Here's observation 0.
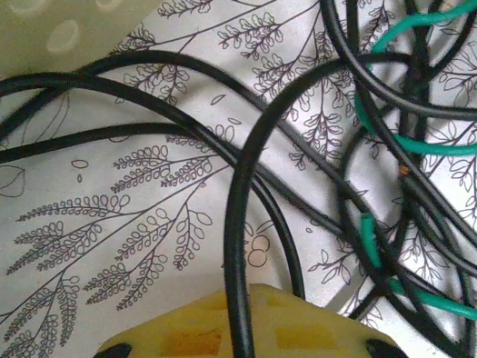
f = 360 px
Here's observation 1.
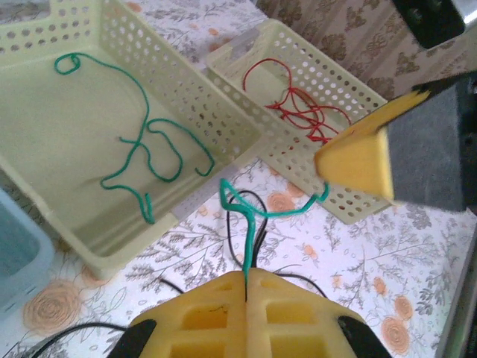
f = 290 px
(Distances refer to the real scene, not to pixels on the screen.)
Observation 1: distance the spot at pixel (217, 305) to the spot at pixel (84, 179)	271 millimeters.
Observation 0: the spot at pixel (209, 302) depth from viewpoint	81 millimeters.
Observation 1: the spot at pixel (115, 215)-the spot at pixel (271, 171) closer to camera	The spot at pixel (115, 215).
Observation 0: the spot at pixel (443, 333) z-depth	96 millimeters.
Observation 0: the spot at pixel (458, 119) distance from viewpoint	89 millimeters.
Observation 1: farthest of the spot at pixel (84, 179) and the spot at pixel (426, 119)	The spot at pixel (84, 179).
